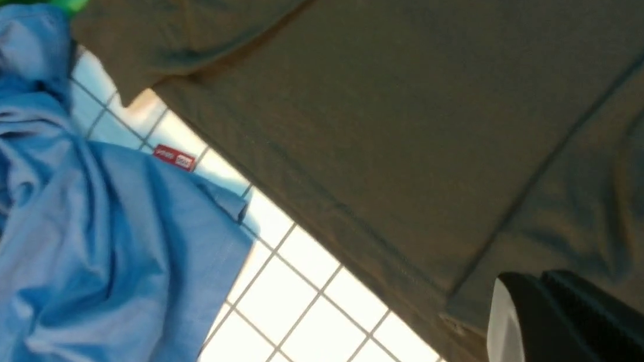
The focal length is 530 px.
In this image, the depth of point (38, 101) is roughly 0.351 m.
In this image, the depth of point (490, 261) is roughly 0.304 m.
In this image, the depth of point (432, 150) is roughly 0.314 m.
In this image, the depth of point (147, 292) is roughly 0.323 m.
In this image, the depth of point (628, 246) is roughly 0.284 m.
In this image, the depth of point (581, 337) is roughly 0.091 m.
